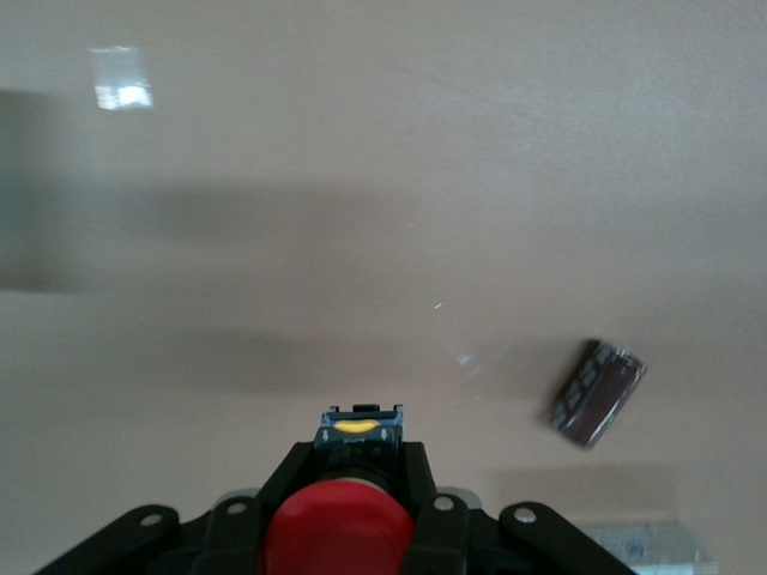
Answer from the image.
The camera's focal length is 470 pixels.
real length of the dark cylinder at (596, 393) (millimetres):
63
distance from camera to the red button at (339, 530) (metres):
0.108
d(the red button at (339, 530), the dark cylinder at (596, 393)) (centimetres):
21.3
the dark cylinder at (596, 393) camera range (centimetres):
27.3
